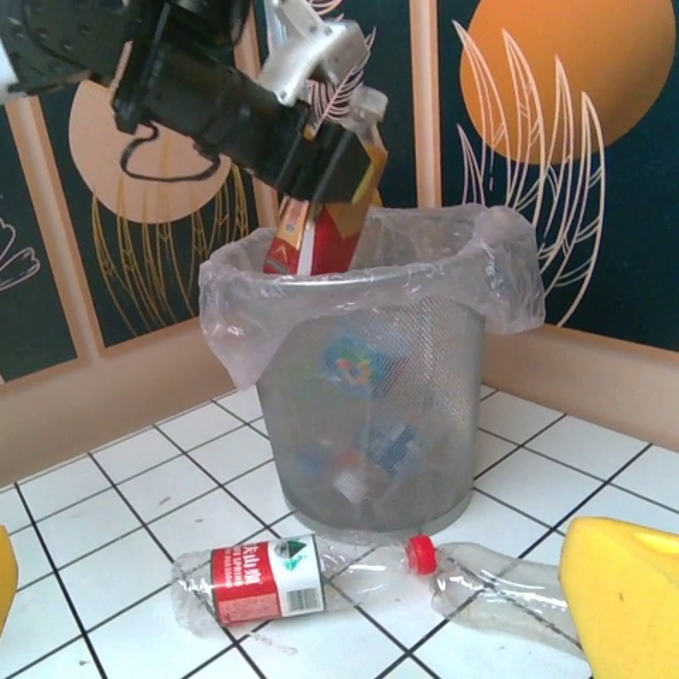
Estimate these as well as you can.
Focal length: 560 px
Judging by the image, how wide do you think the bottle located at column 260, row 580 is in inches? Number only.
2.4

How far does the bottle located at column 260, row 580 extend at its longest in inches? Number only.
9.0

